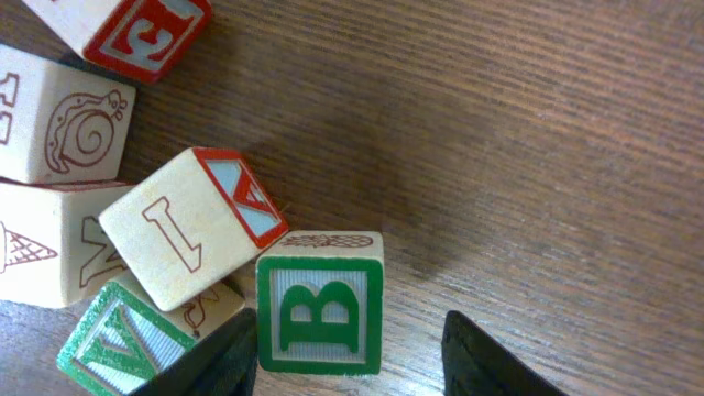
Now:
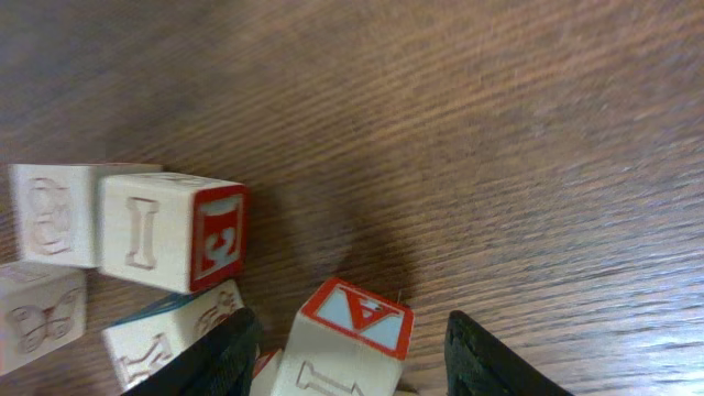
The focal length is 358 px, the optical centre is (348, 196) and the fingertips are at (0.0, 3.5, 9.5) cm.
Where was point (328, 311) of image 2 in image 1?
[217, 169]
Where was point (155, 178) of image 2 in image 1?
out of view
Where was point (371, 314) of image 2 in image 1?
[254, 200]
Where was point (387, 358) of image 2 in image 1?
[247, 239]
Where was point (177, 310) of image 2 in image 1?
[55, 64]
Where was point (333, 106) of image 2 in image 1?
[348, 2]
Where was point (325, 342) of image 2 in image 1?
[197, 191]
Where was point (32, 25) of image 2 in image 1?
out of view
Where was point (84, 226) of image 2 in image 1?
out of view
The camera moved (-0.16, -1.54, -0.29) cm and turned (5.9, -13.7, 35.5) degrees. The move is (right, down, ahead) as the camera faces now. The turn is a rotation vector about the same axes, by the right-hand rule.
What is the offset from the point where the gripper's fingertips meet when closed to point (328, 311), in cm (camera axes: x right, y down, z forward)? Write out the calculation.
Same point in image 1: (217, 169)
Lens distortion: small
With the camera's turn undone = (217, 169) rotated by (-5.9, 13.7, -35.5) degrees = (321, 256)
Shift in y = 256 - 311 = -55 px
Pixels from centre = 256 - 196 = 60 px
Depth = (focal length * move down - pixels from centre * move ahead) / shift = (358 * (-1.54) - 60 * (-0.29)) / (-55) = (-551.32 - (-17.4)) / (-55) = -533.92 / (-55) = 9.7 cm
Right of the camera = (x - centre x) * depth / focal length = (328 - 348) * 9.7 / 358 = -0.5 cm
Down from the camera = (y - centre y) * depth / focal length = (311 - 196) * 9.7 / 358 = 3.1 cm
From the fingertips = (right, down, depth) - fingertips = (-0.5, 3.1, 9.7) - (0.0, 3.5, 9.5) = (-0.5, -0.4, 0.2) cm
If I closed now, would that point be between the fingertips? yes
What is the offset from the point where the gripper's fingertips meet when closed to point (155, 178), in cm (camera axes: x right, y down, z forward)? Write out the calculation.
Same point in image 1: out of view, so can't triangulate
Depth: about 10.7 cm
Right of the camera = (x - centre x) * depth / focal length = (155 - 348) * 10.7 / 358 = -5.8 cm
Down from the camera = (y - centre y) * depth / focal length = (178 - 196) * 10.7 / 358 = -0.5 cm
From the fingertips = (right, down, depth) - fingertips = (-5.8, -0.5, 10.7) - (0.0, 3.5, 9.5) = (-5.8, -4.0, 1.2) cm
If I closed now, would that point be between the fingertips? no
